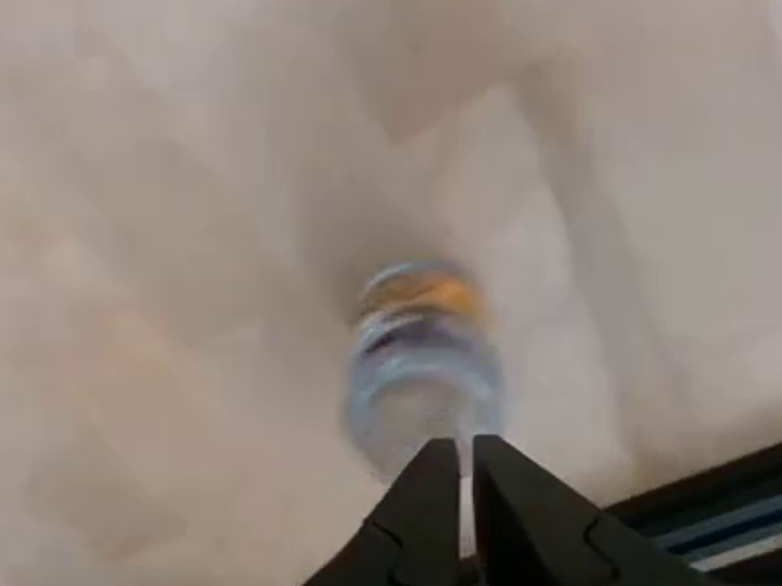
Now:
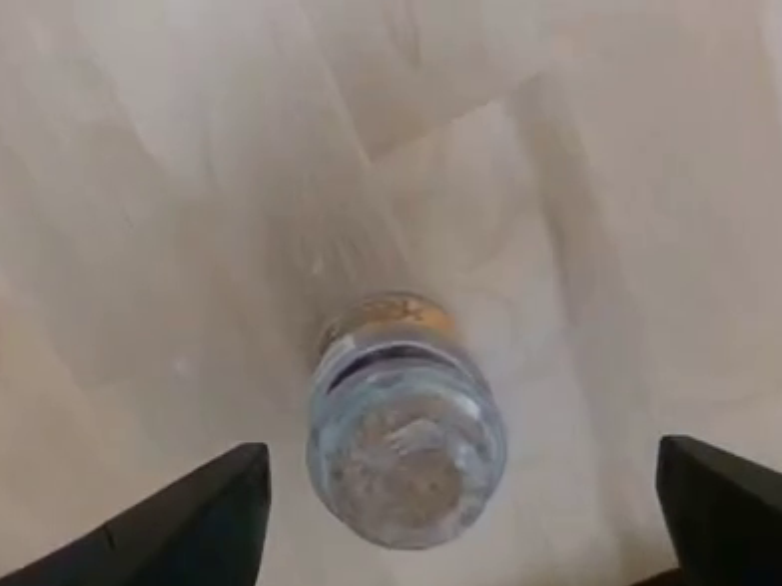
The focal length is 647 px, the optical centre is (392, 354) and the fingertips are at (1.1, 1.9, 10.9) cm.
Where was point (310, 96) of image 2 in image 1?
[328, 84]
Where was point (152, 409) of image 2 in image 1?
[229, 367]
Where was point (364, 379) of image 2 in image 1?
[385, 357]
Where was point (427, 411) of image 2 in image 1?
[434, 387]
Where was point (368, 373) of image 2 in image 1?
[388, 352]
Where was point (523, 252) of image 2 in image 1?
[532, 215]
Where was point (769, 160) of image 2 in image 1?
[773, 111]
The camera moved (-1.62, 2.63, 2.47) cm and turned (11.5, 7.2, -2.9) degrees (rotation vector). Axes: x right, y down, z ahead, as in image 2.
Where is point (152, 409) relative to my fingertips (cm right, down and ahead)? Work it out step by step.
Same point in image 1: (229, 367)
Lens distortion: small
Without the rotation = (229, 367) rotated by (-11.5, -7.2, 2.9) degrees = (130, 492)
Disparity in y = 492 - 409 = 83 px
Pixels from centre = 492 - 354 = 138 px
Depth = (focal length · move down - pixels from centre · move ahead) / disparity = (647 · 2.63 - 138 · 2.47) / 83 = (1701.61 - 340.86) / 83 = 1360.75 / 83 = 16.4 cm
Right of the camera = (x - centre x) · depth / focal length = (152 - 392) · 16.4 / 647 = -6.1 cm
Down from the camera = (y - centre y) · depth / focal length = (409 - 354) · 16.4 / 647 = 1.4 cm
From the fingertips = (right, down, depth) - fingertips = (-6.1, 1.4, 16.4) - (1.1, 1.9, 10.9) = (-7.2, -0.5, 5.5) cm
If I closed now, would that point be between the fingertips? no
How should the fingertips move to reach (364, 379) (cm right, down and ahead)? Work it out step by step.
Same point in image 1: (385, 357)
Lens distortion: small
Without the rotation = (385, 357) rotated by (-11.5, -7.2, 2.9) degrees = (298, 487)
Disparity in y = 487 - 379 = 108 px
Pixels from centre = 487 - 354 = 133 px
Depth = (focal length · move down - pixels from centre · move ahead) / disparity = (647 · 2.63 - 133 · 2.47) / 108 = (1701.61 - 328.51) / 108 = 1373.1 / 108 = 12.7 cm
Right of the camera = (x - centre x) · depth / focal length = (364 - 392) · 12.7 / 647 = -0.5 cm
Down from the camera = (y - centre y) · depth / focal length = (379 - 354) · 12.7 / 647 = 0.5 cm
From the fingertips = (right, down, depth) - fingertips = (-0.5, 0.5, 12.7) - (1.1, 1.9, 10.9) = (-1.6, -1.4, 1.8) cm
If I closed now, would that point be between the fingertips? no
